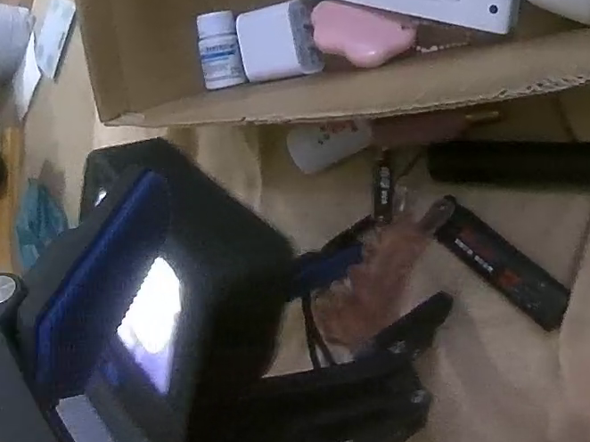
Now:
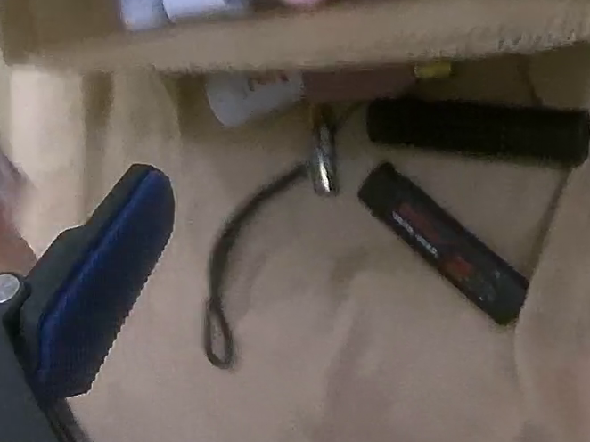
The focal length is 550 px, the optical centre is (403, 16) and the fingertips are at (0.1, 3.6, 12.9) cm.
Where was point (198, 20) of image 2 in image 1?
[275, 80]
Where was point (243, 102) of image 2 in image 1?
[319, 151]
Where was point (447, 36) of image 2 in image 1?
[488, 85]
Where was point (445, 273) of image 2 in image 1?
[497, 286]
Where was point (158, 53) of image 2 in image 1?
[239, 111]
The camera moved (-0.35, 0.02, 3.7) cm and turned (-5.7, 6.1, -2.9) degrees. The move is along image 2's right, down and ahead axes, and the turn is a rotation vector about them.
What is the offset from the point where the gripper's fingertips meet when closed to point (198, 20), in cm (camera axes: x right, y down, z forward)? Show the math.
Match in image 1: (275, 80)
Lens distortion: too large to triangulate
Depth by eye ≈ 25.7 cm
Right of the camera ≈ -10.1 cm
Down from the camera ≈ 0.2 cm
Offset = (right, down, depth) - fingertips = (-10.1, 0.2, 25.7) - (0.1, 3.6, 12.9) = (-10.2, -3.4, 12.8) cm
If I closed now, would that point be between the fingertips? no
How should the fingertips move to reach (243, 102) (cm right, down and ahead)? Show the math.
Match in image 1: (319, 151)
Lens distortion: too large to triangulate
Depth by eye ≈ 22.5 cm
Right of the camera ≈ -6.8 cm
Down from the camera ≈ 3.7 cm
Offset = (right, down, depth) - fingertips = (-6.8, 3.7, 22.5) - (0.1, 3.6, 12.9) = (-6.9, 0.1, 9.6) cm
If I closed now, would that point be between the fingertips? no
